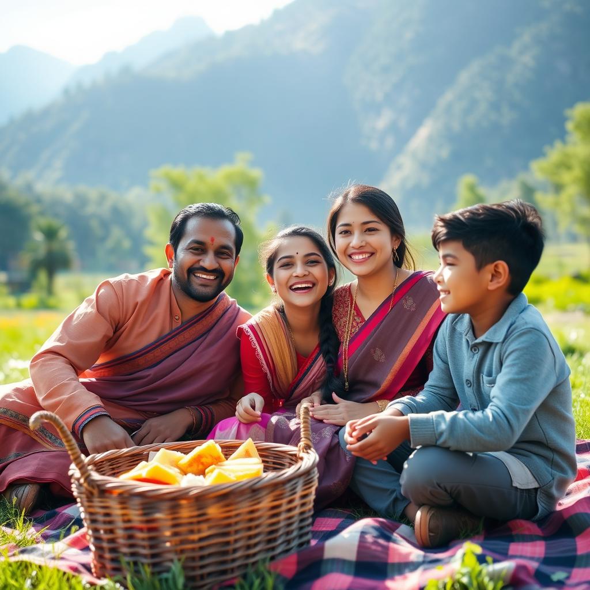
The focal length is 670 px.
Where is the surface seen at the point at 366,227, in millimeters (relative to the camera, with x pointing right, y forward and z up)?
(395, 3682, 370)

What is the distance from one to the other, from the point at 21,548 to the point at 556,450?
2.22 meters

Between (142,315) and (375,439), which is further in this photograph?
(142,315)

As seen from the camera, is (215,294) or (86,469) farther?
(215,294)

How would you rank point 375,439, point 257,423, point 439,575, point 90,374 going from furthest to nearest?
point 90,374
point 257,423
point 375,439
point 439,575

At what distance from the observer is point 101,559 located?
2344 mm

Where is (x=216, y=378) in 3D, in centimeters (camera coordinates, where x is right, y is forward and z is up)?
(-47, 401, -50)

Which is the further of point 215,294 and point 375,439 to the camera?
point 215,294

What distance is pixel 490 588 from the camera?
2029mm

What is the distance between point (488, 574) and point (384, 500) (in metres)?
1.01

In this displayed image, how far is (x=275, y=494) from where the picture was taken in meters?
2.33

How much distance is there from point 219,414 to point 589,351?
211 inches

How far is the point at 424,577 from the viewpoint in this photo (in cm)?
221

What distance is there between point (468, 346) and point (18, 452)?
8.17 ft

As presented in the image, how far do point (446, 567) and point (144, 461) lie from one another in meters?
1.29

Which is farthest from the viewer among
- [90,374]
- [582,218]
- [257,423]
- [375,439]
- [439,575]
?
[582,218]

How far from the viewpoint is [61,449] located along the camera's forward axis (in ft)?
12.0

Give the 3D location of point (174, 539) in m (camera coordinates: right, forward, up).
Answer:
(-0.40, 2.22, -0.81)

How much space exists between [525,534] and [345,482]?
34.3 inches

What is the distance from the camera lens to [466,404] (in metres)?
2.99

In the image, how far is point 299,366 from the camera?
3932mm

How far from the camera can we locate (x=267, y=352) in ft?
12.5

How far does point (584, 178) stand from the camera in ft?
118
